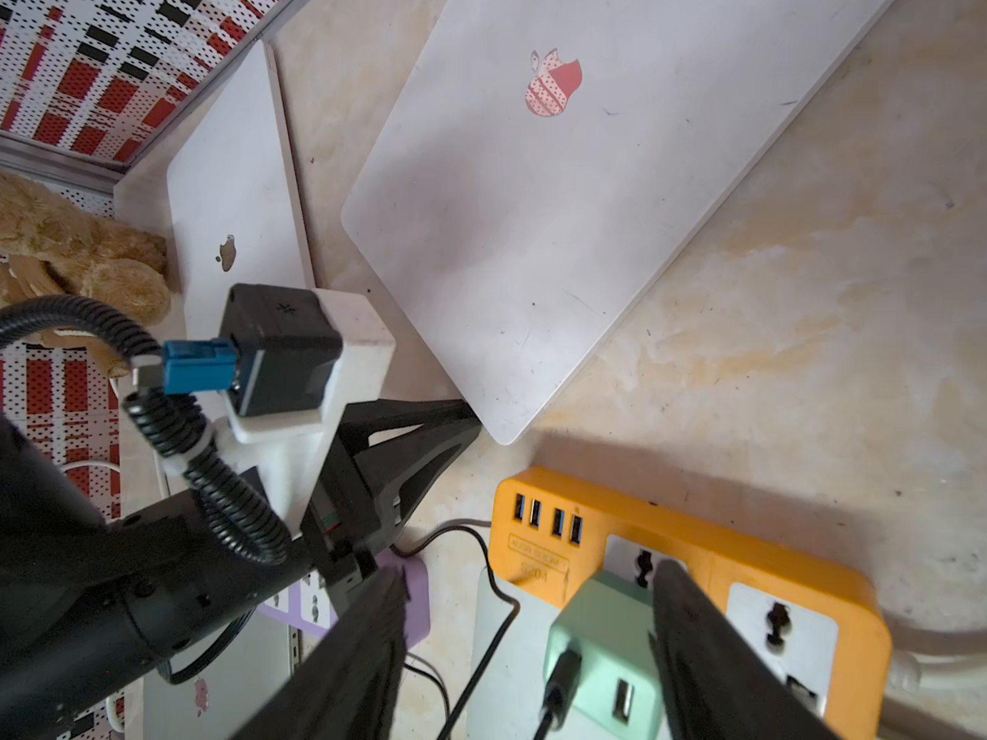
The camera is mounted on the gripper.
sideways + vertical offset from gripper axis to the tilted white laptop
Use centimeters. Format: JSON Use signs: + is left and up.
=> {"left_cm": -2, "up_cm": 6}
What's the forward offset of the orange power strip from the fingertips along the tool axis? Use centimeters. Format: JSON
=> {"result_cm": 5}
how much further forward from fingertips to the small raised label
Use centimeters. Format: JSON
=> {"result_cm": 8}
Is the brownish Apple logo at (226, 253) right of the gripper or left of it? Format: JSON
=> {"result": "left"}
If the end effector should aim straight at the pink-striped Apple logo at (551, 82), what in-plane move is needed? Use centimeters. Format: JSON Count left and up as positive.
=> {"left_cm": -1, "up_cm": 11}
